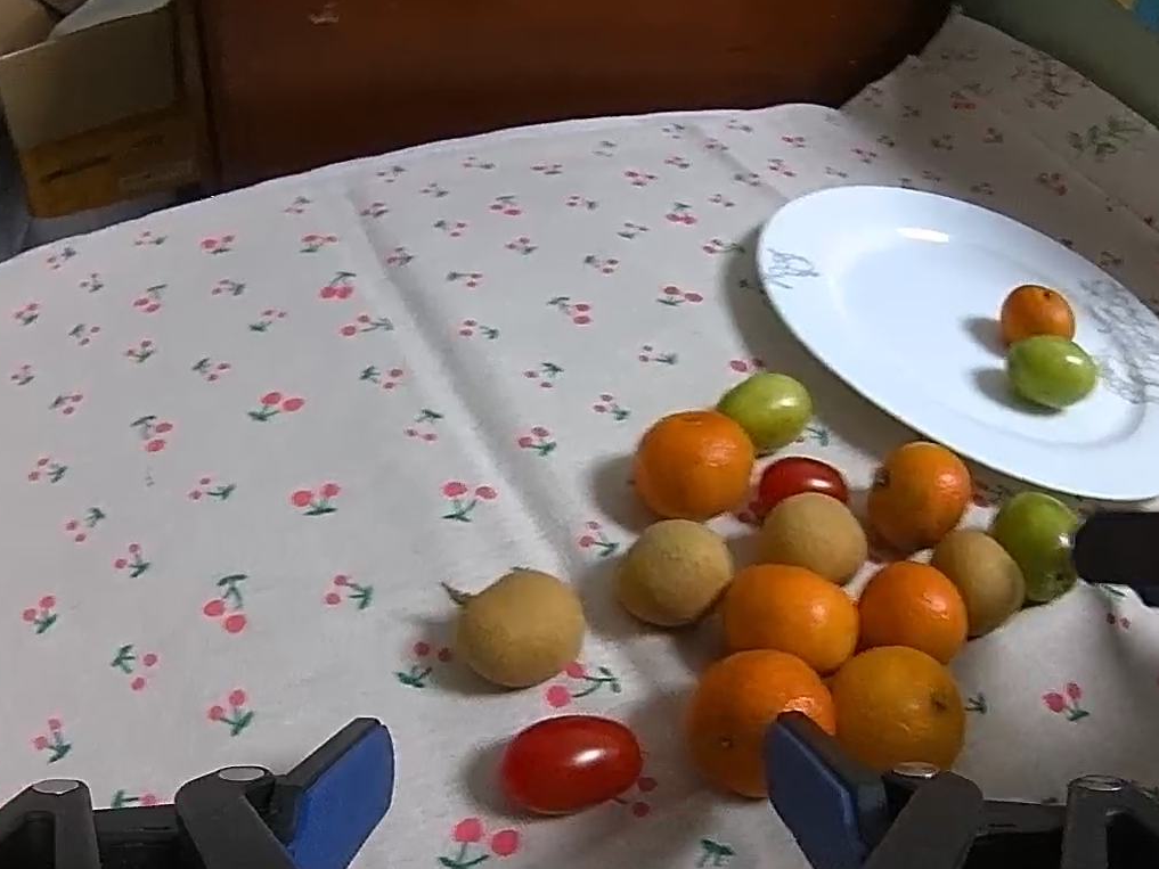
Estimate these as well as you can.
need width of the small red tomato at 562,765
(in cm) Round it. 2cm
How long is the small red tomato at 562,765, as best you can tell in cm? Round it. 3cm
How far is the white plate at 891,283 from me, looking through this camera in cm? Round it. 33cm
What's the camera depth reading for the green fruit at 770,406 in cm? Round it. 25cm
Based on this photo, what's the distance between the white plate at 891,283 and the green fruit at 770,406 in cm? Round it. 13cm
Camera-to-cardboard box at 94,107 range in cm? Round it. 44cm
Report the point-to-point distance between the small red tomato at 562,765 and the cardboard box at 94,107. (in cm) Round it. 53cm
